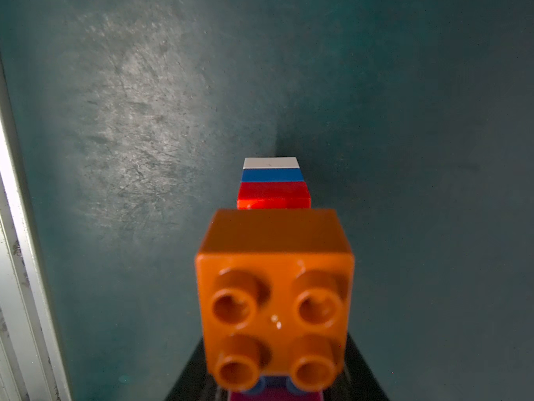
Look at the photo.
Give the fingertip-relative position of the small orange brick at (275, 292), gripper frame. Right by 0.1 inches, up by 1.6 inches and back by 0.8 inches
